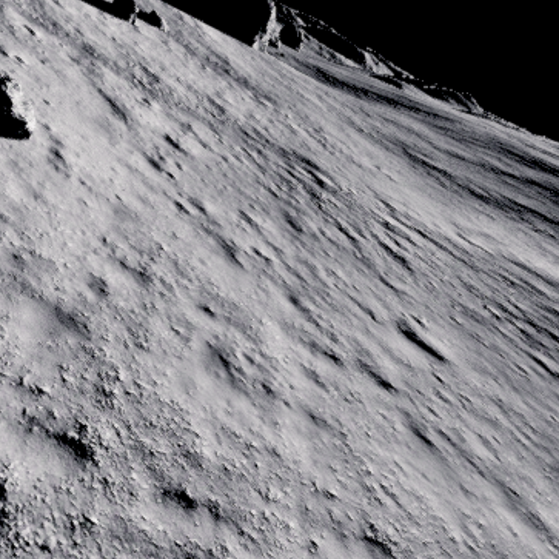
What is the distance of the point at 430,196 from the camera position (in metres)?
32.6

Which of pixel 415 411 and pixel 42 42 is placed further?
pixel 42 42

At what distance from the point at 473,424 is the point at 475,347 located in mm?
4323

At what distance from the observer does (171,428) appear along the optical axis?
6256 millimetres

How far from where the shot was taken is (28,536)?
4259 millimetres

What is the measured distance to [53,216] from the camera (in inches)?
351

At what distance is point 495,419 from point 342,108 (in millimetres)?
41927

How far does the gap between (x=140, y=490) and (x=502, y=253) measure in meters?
26.1

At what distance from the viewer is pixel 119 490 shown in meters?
5.13

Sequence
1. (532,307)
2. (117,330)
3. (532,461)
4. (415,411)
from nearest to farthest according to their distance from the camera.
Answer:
(117,330) → (415,411) → (532,461) → (532,307)

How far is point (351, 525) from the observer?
255 inches

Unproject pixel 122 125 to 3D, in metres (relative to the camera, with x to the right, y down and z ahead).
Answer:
(-4.74, -4.53, 14.97)

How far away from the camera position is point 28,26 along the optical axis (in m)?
17.8

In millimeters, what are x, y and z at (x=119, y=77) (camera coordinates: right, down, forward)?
(-6104, -7512, 19079)

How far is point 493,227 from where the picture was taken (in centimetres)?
3259

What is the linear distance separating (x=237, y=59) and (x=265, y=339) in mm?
37253

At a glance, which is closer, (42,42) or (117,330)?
(117,330)

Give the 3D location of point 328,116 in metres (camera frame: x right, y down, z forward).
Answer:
(3.80, -12.89, 41.40)

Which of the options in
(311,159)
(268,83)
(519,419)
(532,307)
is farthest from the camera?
(268,83)

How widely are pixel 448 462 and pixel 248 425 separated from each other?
13.6ft

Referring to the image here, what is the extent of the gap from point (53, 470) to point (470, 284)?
17969 millimetres

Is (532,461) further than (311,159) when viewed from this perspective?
No

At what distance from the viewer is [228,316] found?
30.6 feet
